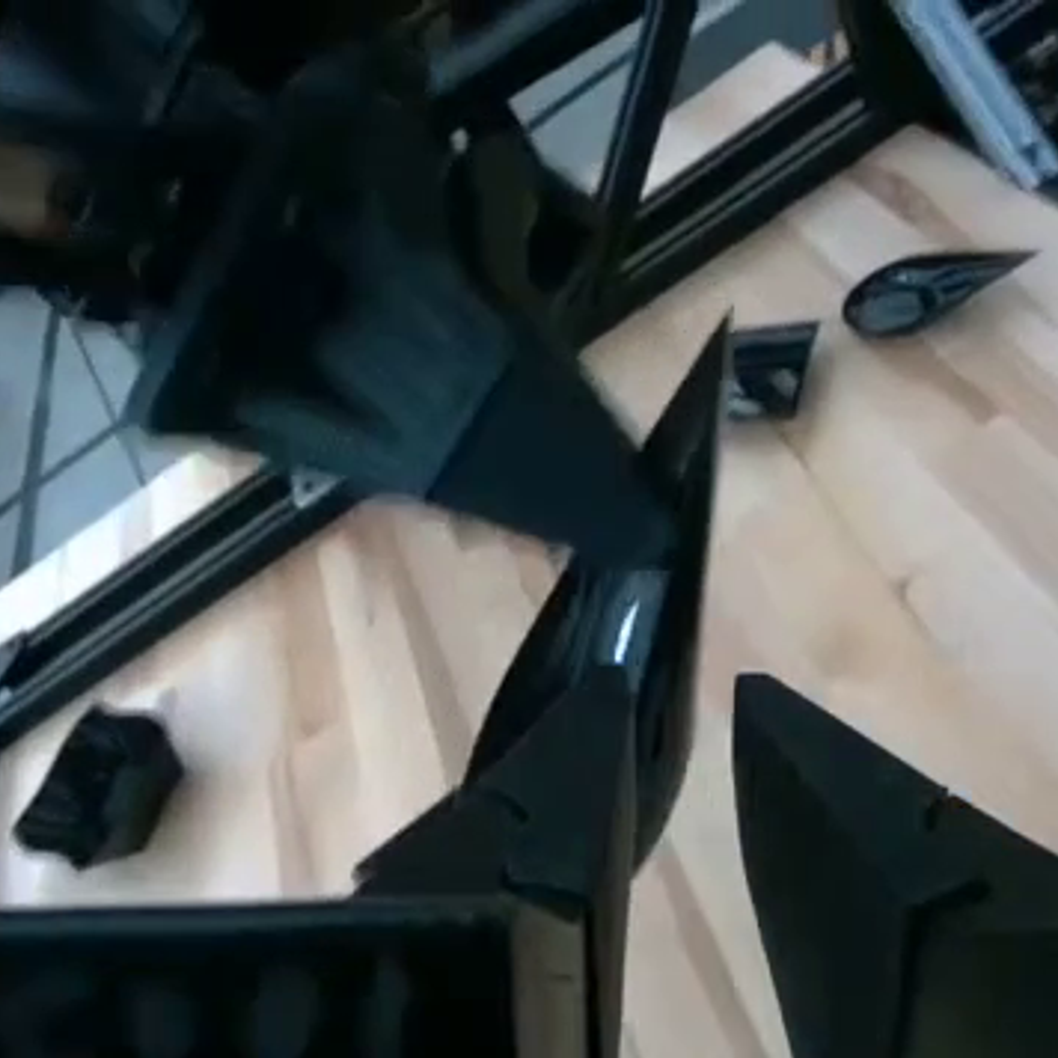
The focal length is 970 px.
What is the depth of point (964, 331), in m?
0.47
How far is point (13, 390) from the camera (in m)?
3.39
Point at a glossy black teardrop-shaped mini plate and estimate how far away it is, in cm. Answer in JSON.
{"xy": [919, 286], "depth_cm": 47.9}
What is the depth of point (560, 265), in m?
0.23
